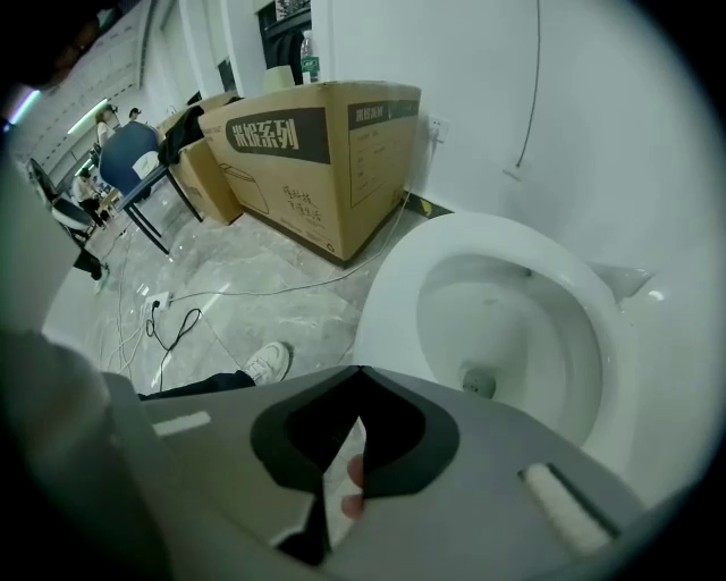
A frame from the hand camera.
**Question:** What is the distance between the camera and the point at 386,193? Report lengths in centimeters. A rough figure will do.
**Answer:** The estimated depth of the point at 386,193 from the camera is 58 centimeters.

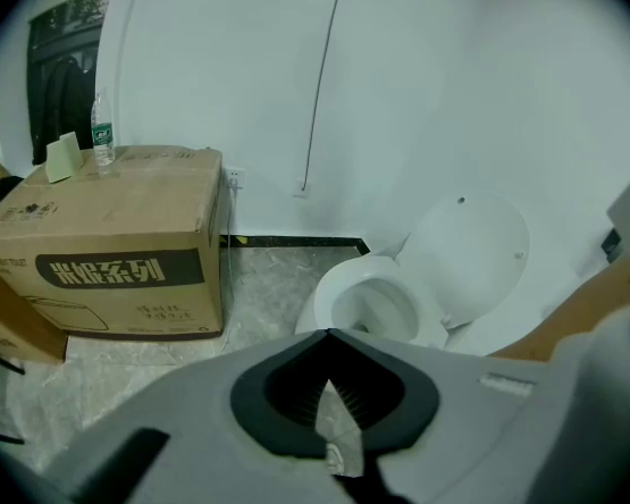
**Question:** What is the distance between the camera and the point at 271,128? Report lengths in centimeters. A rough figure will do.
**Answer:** The estimated depth of the point at 271,128 from the camera is 58 centimeters.

